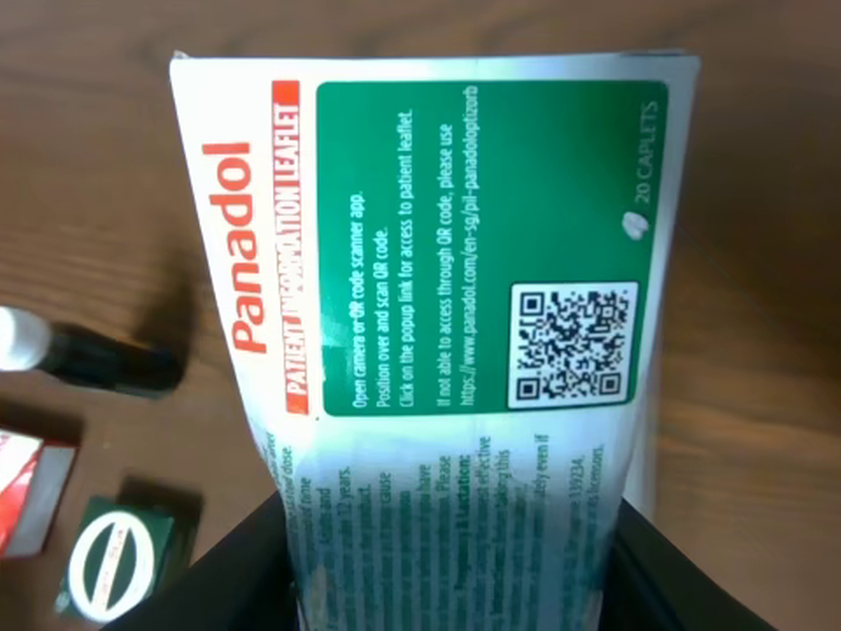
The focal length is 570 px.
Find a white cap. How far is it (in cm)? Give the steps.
Location: (6, 333)
Endpoints: (0, 370), (9, 308)
Apparent size = √((9 - 0)² + (370 - 308)²) = 63 px
True size ≈ 3.0 cm
Distance from the camera = focal length · true size / apparent size = 570 · 3.0 / 63 = 27.1 cm
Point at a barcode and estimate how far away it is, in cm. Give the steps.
Location: (570, 316)
Endpoints: (510, 345), (631, 345)
Apparent size = 631 - 510 = 121 px
True size ≈ 1.4 cm
Distance from the camera = focal length · true size / apparent size = 570 · 1.4 / 121 = 6.6 cm
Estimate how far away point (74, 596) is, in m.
0.318
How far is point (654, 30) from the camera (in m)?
0.353
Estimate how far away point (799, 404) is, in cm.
28.0
